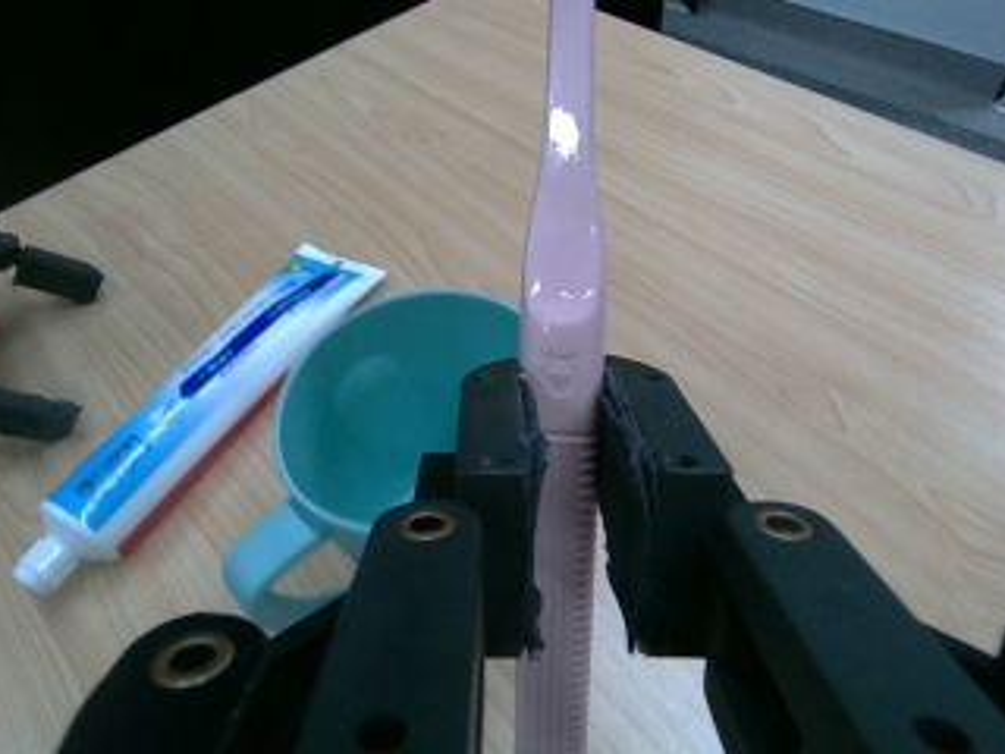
camera depth of the teal cup located at column 372, row 394 - 10 in
length (the toothpaste tube located at column 108, row 504) - 8 in
greater camera distance (the toothpaste tube located at column 108, row 504, the pink toothbrush located at column 563, row 243) - the toothpaste tube
